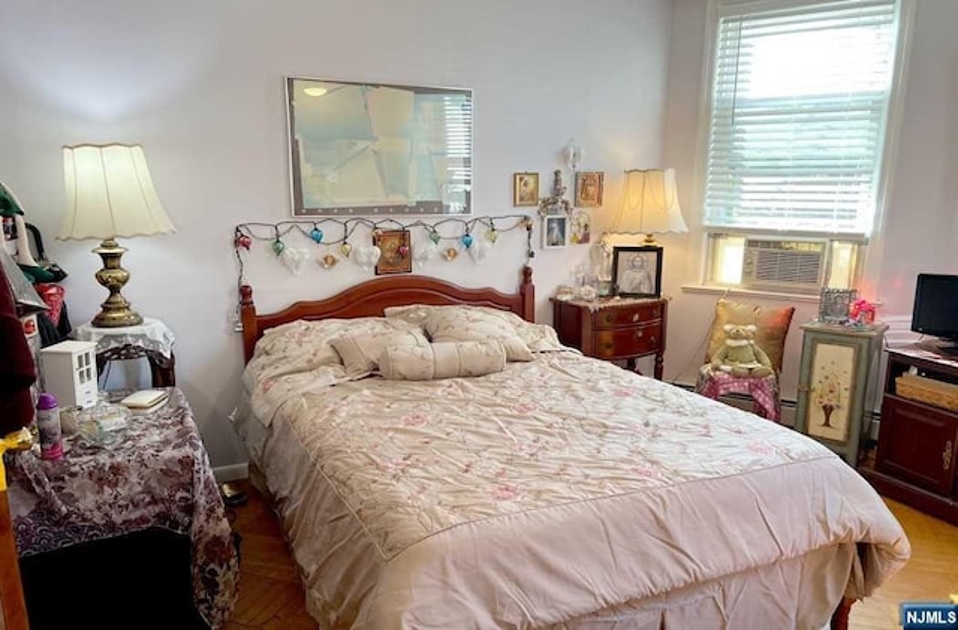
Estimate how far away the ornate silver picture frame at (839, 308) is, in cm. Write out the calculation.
Edges: (819, 299), (856, 299)
Real size ≈ 19.3 cm
Apparent size = 856 - 819 = 37 px
Focal length ≈ 670 px
Depth = focal length × real size / apparent size = 670 × 19.3 / 37 = 349.5 cm
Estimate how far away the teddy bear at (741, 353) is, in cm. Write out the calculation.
Edges: (709, 364), (771, 363)
Real size ≈ 34.3 cm
Apparent size = √((771 - 709)² + (364 - 363)²) = 62 px
Depth = focal length × real size / apparent size = 670 × 34.3 / 62 = 370.7 cm
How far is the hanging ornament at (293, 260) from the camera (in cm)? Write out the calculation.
Edges: (280, 256), (309, 256)
Real size ≈ 13.9 cm
Apparent size = 309 - 280 = 29 px
Depth = focal length × real size / apparent size = 670 × 13.9 / 29 = 321.1 cm
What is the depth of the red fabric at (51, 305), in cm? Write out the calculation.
Edges: (42, 283), (58, 325)
Real size ≈ 17.3 cm
Apparent size = √((58 - 42)² + (325 - 283)²) = 45 px
Depth = focal length × real size / apparent size = 670 × 17.3 / 45 = 257.6 cm
